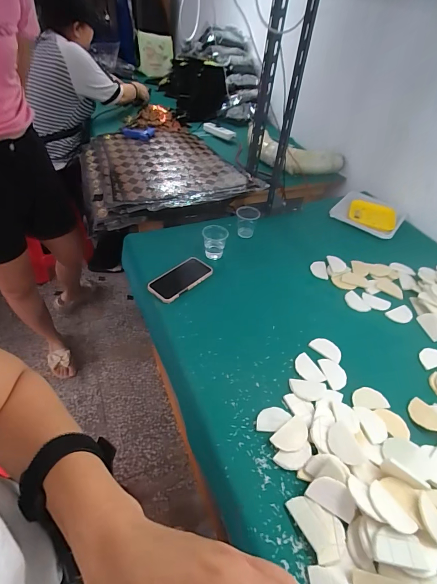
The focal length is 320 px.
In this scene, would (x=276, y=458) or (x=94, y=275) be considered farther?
(x=94, y=275)

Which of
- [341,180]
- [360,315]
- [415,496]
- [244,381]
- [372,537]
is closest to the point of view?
[372,537]

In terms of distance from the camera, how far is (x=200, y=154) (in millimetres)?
1276

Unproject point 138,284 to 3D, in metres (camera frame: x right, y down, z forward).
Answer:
(-0.198, -0.018, 0.788)

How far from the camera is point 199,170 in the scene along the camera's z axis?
1156 mm

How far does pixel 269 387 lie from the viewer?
0.611 metres

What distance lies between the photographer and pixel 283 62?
0.965 meters

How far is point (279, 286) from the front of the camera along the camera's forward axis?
818 millimetres

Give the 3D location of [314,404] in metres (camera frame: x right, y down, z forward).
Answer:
(0.176, 0.205, 0.584)

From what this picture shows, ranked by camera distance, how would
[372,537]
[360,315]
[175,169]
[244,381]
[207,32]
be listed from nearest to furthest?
[372,537] < [244,381] < [360,315] < [175,169] < [207,32]

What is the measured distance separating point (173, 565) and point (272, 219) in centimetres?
96.6

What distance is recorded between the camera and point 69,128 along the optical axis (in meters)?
1.425

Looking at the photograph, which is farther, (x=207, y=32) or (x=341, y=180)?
(x=207, y=32)

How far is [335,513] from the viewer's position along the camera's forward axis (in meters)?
0.458

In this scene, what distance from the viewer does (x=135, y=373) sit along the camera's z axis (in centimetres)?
141.4

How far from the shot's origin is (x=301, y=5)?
2.892ft

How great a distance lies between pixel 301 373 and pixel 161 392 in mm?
873

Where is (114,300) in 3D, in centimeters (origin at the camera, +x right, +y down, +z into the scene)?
(-55.3, 4.5, 169.2)

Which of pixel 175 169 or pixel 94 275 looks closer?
pixel 175 169

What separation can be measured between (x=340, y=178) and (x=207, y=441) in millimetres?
1184

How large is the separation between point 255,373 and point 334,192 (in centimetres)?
99.2

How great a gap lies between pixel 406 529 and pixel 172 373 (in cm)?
41.8

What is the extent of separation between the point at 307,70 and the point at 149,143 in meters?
0.827
